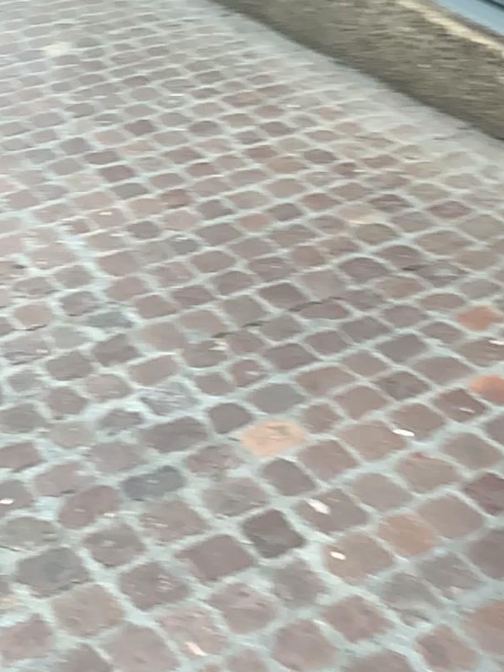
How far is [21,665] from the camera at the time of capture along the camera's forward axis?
6.40 feet

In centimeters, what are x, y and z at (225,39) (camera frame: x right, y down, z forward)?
(-8, -96, 421)

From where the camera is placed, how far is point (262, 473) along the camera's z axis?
2.33 meters

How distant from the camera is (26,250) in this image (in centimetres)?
303

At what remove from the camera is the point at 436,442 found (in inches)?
94.2

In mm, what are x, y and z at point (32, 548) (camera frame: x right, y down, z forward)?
(-357, 344, 2173)

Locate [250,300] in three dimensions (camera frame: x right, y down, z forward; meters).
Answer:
(0.00, -0.08, 2.82)

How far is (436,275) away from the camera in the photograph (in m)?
2.89

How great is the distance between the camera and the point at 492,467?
7.64ft

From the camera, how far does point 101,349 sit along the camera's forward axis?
267cm

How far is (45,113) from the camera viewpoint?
3.71m

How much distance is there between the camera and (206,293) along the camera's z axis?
112 inches
